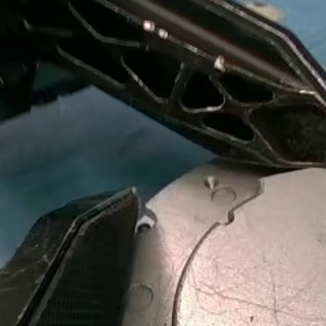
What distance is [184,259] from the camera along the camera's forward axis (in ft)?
0.310

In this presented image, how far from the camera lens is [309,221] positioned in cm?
9.1

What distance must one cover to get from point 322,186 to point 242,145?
0.019 m

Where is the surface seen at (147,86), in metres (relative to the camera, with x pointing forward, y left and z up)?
(0.110, 0.003, 0.015)

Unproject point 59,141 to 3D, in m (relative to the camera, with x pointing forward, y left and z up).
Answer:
(0.190, 0.034, 0.007)

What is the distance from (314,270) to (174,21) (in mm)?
53

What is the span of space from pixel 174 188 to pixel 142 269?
0.70 inches

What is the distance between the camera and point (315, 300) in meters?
0.081

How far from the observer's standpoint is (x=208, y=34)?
103mm

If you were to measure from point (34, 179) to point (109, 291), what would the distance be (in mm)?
101

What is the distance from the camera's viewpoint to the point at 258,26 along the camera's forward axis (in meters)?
0.102

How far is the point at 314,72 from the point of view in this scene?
0.100m

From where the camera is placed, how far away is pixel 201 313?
0.082 meters

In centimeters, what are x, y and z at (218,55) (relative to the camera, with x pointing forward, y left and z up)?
(10.1, -1.1, 2.0)

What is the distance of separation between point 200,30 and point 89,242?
46 mm

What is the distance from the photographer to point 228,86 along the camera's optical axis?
103 millimetres

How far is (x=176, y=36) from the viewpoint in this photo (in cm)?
10.1

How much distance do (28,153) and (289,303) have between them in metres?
0.128
